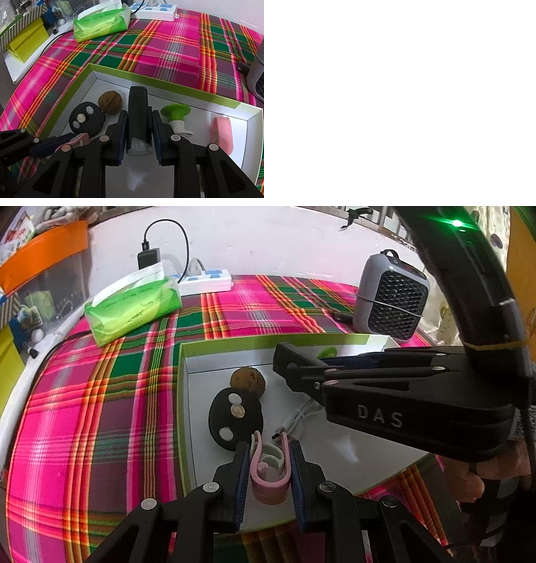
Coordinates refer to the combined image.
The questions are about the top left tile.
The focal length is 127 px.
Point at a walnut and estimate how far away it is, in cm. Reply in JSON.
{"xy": [110, 102], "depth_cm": 14.3}
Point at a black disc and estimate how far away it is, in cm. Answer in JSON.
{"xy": [87, 118], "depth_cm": 13.2}
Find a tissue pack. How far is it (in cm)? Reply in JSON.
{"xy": [102, 24], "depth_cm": 25.8}
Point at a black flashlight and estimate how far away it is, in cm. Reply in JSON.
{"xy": [138, 109], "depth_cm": 11.1}
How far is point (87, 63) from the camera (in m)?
0.22
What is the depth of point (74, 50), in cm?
26.1
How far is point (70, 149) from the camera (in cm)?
6.3
